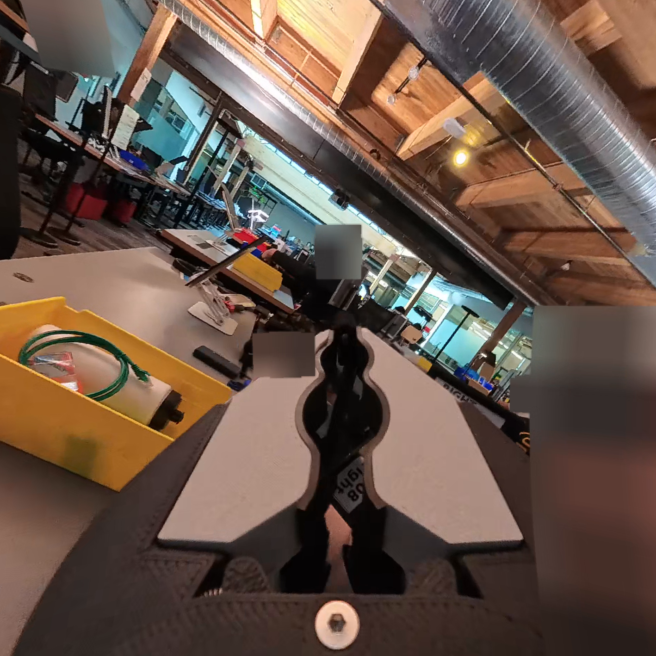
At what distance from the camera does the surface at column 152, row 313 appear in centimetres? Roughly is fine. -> 114
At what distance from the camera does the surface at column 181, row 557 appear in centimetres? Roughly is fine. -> 6
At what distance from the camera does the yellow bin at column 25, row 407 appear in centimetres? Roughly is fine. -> 41
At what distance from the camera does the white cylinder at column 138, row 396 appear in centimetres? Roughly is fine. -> 54
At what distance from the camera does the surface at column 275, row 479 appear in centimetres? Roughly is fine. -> 7
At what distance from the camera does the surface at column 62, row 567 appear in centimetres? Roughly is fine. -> 6
